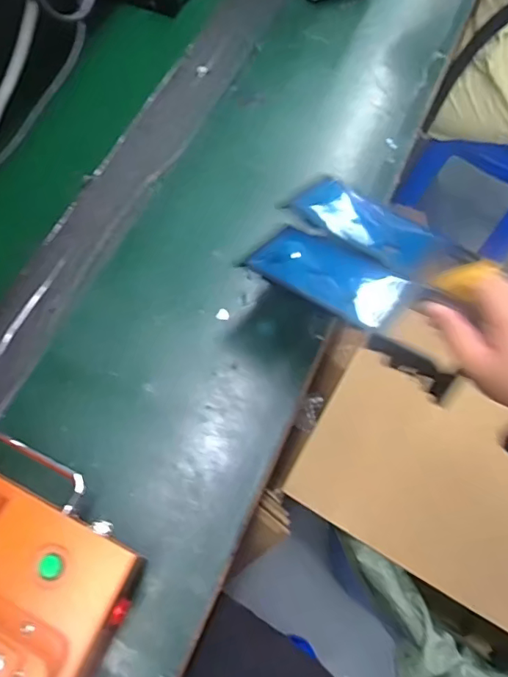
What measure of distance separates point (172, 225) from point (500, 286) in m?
0.348

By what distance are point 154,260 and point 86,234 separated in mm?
88

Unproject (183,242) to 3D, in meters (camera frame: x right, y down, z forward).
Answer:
(-0.090, -0.113, 0.588)

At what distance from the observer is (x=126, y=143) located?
0.638 m

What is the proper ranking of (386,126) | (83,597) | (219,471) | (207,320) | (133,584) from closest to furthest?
(83,597), (133,584), (219,471), (207,320), (386,126)

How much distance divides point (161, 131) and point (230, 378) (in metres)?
0.349

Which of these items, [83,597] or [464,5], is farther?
[464,5]

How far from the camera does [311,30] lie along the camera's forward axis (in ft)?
2.584

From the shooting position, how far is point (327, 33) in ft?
2.603

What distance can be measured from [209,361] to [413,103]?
0.477 metres

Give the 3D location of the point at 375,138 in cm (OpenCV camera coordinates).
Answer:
(14.8, -26.3, 69.7)

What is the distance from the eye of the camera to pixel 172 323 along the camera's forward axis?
0.543 meters

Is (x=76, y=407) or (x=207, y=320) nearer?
(x=76, y=407)

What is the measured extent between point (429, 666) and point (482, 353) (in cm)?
50.2

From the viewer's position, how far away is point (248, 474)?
49.0cm

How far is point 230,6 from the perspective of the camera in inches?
30.21

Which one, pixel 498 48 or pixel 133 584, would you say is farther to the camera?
pixel 498 48

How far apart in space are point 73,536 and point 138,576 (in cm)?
11.9

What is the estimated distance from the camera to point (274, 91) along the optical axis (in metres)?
0.718

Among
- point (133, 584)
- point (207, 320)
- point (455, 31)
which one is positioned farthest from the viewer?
point (455, 31)

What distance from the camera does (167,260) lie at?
22.46 inches

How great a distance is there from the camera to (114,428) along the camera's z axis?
49.4 centimetres

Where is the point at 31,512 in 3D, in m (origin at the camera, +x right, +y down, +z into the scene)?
(-0.163, 0.125, 0.339)
